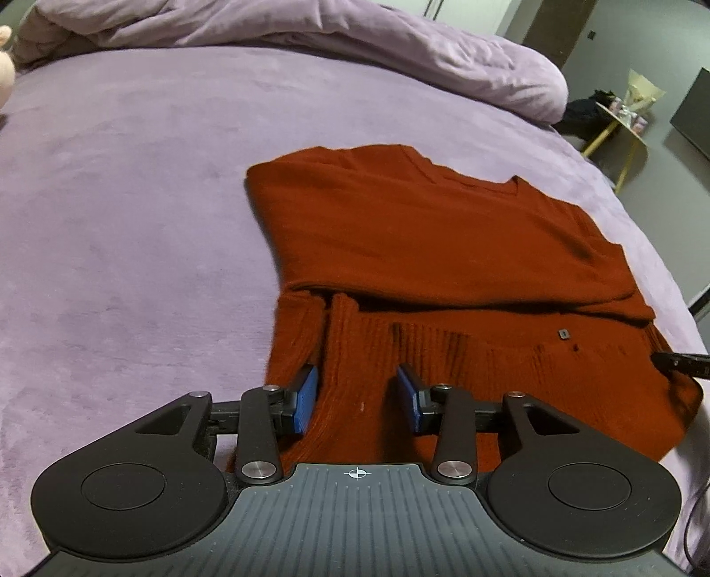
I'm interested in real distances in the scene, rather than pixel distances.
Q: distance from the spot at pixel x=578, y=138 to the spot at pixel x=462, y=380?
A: 249.4cm
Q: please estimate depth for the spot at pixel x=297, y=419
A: 10.1cm
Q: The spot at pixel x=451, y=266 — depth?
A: 22.8cm
